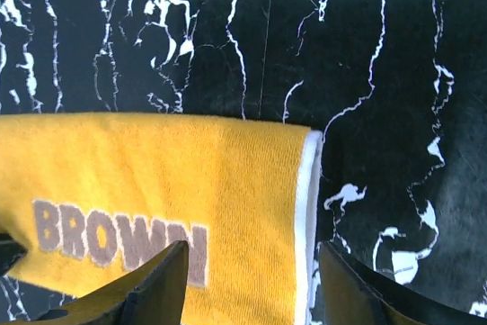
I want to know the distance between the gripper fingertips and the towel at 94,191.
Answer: The gap is 124 mm.
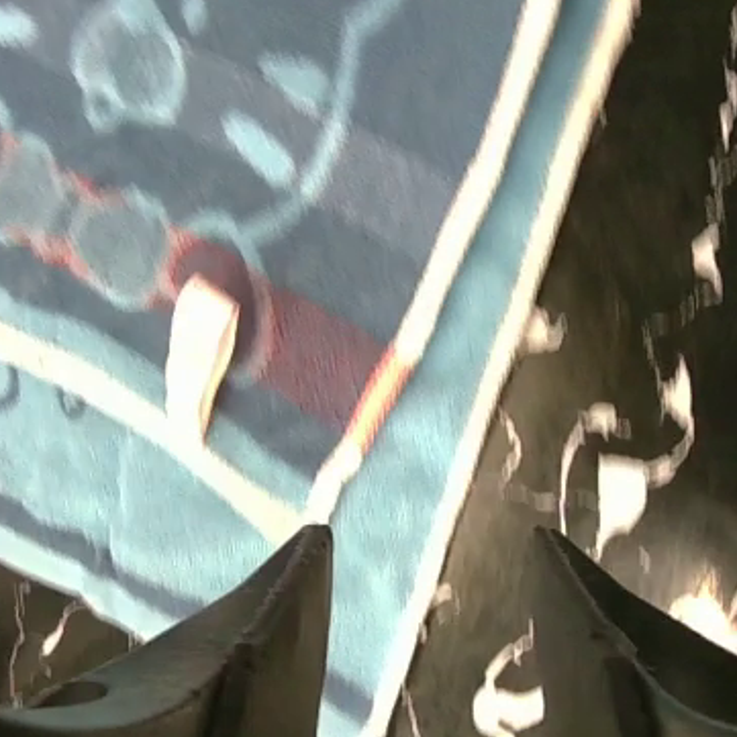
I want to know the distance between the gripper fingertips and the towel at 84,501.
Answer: The gap is 181 mm.
